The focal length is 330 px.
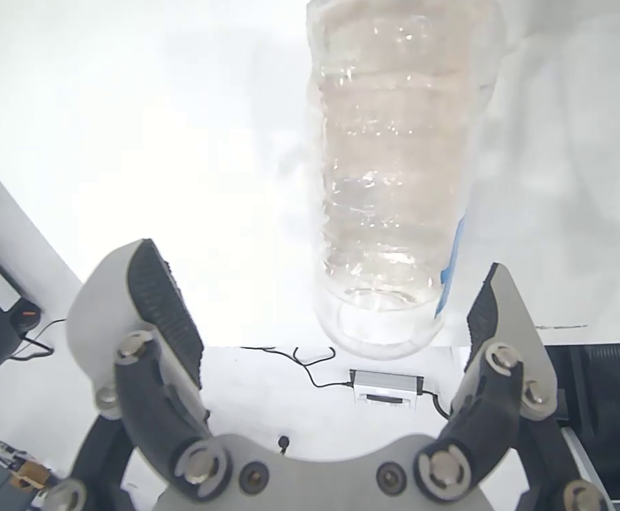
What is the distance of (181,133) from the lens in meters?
0.178

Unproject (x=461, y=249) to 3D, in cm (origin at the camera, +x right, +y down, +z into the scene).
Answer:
(8.6, -0.3, 17.8)

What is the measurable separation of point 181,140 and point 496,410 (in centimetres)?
18.7

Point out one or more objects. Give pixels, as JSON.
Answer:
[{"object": "clear plastic bottle", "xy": [401, 163]}]

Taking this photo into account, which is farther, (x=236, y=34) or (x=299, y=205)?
(x=299, y=205)

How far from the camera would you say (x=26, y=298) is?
1545mm

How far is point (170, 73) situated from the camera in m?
0.159

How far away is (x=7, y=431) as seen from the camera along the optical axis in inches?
124.18

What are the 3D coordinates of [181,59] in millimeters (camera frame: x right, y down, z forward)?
(-62, -95, 153)

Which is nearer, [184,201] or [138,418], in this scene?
[138,418]

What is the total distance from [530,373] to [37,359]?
264.3 cm

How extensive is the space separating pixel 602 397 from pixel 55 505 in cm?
83.6

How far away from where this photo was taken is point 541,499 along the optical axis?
0.065m

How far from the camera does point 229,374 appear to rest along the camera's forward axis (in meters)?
1.532

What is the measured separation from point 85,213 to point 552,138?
0.945ft

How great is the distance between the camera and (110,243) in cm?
24.7

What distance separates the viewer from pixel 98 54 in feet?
0.530
